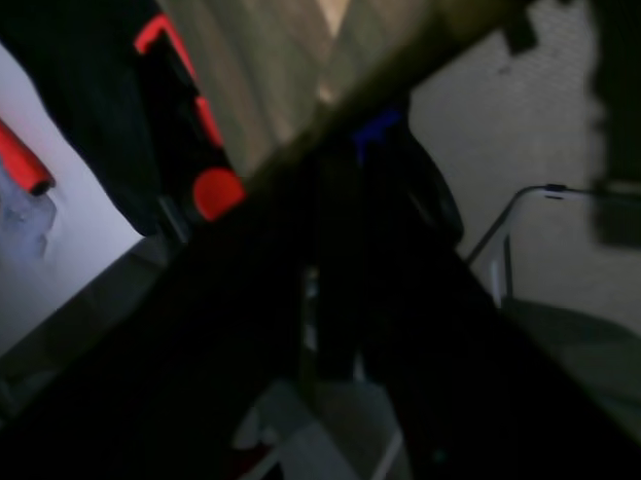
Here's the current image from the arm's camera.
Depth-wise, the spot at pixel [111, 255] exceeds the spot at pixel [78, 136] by 93 millimetres.
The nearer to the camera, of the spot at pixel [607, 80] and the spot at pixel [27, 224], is the spot at pixel [27, 224].
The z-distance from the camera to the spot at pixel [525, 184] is 1004 millimetres.
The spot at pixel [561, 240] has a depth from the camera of 1020 millimetres.
